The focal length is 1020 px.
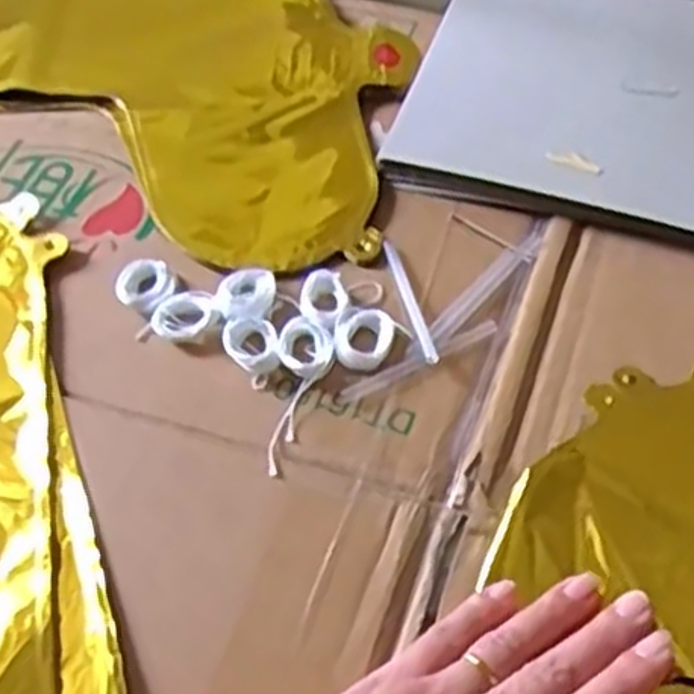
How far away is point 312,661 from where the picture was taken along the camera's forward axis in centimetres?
37.0

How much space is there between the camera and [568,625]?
1.191 feet

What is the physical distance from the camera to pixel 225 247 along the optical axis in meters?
0.51

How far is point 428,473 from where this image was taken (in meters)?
0.42

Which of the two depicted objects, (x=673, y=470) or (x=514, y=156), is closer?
(x=673, y=470)

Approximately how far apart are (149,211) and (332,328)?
131 millimetres

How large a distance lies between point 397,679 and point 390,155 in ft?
0.95

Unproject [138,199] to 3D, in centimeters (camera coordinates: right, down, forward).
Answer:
(-10.8, -7.5, 54.6)

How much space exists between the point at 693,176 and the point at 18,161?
0.35 meters

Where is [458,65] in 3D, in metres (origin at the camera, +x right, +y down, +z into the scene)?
(0.061, -0.150, 0.576)

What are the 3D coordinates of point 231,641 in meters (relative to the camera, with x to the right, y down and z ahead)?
(-0.044, 0.112, 0.376)

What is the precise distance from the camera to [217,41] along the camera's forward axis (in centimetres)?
61.6

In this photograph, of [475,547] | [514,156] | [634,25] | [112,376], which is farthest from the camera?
[634,25]

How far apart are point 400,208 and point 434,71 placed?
9.5cm

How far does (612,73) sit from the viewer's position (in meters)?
0.56

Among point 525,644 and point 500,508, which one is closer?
point 525,644

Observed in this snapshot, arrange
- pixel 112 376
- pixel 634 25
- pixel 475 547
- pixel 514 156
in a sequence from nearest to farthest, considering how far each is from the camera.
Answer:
pixel 475 547, pixel 112 376, pixel 514 156, pixel 634 25

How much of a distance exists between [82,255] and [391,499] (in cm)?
20.9

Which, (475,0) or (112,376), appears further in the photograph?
(475,0)

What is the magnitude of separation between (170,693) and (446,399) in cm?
17.4

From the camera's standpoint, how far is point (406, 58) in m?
0.59

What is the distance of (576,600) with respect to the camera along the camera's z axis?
36.9 cm

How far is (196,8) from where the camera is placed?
0.64 m
